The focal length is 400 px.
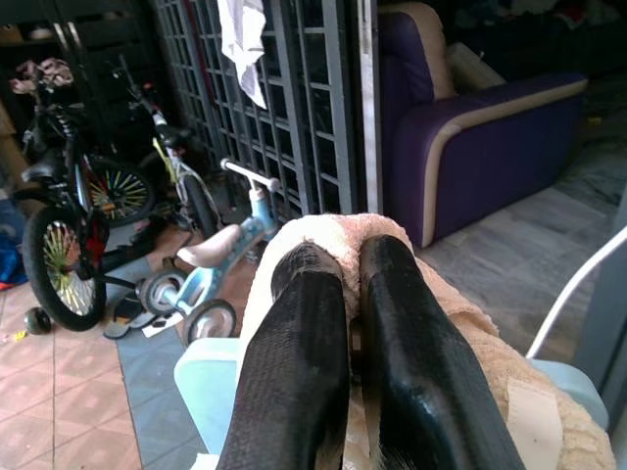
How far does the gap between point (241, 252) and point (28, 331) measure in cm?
80.4

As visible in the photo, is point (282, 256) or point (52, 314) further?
point (52, 314)

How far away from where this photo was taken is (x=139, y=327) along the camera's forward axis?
4.254 feet

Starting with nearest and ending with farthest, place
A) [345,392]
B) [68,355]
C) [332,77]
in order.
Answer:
[345,392] < [332,77] < [68,355]

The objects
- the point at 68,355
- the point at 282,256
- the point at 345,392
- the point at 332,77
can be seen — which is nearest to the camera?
the point at 345,392

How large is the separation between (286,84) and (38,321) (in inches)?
44.29

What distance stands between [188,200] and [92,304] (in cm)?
47.9

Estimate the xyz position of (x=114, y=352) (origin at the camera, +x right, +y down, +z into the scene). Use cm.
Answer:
(-62.3, 38.3, 123.1)

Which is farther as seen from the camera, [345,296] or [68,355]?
[68,355]

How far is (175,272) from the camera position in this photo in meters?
1.314

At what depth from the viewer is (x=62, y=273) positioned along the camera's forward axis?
1260 mm

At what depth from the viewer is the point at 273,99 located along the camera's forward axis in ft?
4.016

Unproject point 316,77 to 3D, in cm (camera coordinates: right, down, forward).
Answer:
(0.9, -40.6, 104.7)

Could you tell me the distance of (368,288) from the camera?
7.4 centimetres

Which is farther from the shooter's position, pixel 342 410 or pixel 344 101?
pixel 344 101

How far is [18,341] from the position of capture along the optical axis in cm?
132.9

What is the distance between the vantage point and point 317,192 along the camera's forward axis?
48.37 inches

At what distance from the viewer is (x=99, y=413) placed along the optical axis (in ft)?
3.472

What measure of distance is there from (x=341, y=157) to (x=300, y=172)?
0.190m

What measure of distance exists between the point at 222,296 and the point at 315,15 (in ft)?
3.012

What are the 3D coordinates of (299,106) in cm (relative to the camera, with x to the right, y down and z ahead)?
(-3.9, -34.9, 110.7)

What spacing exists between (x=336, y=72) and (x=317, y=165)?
0.959ft

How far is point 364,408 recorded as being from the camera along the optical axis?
7.0cm
